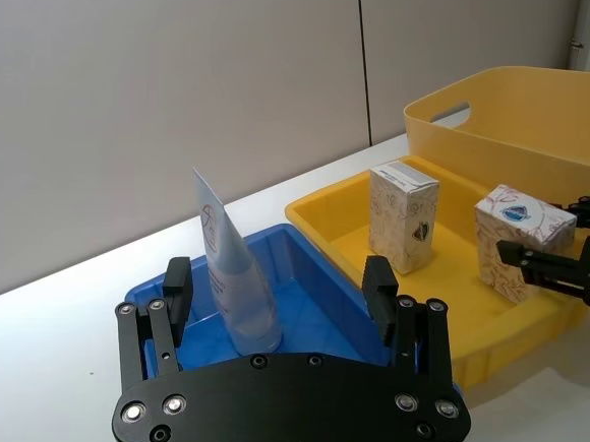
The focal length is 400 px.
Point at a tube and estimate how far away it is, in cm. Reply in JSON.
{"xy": [236, 276], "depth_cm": 27.1}
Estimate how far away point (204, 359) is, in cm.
35.7
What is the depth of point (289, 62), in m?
0.511
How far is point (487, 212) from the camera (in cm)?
30.5
